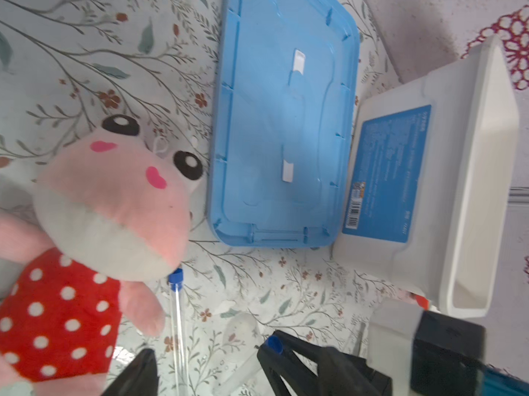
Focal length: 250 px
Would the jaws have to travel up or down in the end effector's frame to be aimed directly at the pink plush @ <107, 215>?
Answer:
Up.
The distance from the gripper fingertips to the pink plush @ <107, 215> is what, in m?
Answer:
~0.114m.
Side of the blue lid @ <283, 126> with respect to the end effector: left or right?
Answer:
Right.
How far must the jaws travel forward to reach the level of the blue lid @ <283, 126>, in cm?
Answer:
~29.0cm.
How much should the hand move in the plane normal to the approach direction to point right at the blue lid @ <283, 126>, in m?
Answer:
0.061m right, 0.043m up.
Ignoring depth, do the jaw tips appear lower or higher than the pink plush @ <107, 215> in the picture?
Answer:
Lower.
